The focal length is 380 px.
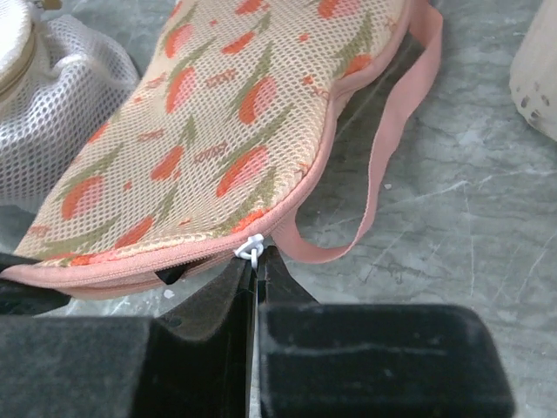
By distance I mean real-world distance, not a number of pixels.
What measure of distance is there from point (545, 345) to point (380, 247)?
0.102 m

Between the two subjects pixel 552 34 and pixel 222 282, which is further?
pixel 552 34

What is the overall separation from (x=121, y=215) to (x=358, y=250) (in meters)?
0.143

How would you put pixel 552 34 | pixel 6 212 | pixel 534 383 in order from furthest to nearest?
pixel 6 212 > pixel 534 383 > pixel 552 34

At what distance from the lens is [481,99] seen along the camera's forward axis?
0.789ft

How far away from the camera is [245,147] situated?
17.0 centimetres

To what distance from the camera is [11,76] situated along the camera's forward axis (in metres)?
0.241

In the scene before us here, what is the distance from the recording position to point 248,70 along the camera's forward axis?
0.653ft

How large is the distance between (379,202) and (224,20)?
151 millimetres

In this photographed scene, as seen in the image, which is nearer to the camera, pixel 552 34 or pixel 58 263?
pixel 58 263

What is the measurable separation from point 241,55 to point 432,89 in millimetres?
130

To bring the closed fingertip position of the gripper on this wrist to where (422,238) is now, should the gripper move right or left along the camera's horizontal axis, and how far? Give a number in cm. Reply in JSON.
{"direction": "right", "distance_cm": 9.7}

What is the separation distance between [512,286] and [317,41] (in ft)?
0.572

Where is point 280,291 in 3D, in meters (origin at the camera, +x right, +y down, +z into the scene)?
(0.001, 0.020, 0.094)

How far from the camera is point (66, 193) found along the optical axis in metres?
0.207

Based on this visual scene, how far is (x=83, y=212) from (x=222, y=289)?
13.6 cm

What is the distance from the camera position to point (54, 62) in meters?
0.270

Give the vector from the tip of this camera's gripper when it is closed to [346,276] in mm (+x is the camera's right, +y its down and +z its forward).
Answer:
(51, 25, 94)

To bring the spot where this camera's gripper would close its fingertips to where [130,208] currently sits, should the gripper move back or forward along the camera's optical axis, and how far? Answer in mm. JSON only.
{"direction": "forward", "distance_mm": 41}

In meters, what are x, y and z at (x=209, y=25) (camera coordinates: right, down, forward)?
(-0.044, -0.116, 0.236)

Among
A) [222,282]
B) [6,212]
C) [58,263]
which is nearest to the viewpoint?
[222,282]

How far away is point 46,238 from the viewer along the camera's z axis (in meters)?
0.191

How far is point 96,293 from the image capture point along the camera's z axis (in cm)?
14.9

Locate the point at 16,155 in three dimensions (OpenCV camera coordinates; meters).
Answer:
(-0.172, -0.035, 0.244)

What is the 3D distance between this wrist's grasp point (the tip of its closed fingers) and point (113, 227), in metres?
0.084

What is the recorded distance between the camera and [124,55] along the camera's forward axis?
0.314 metres
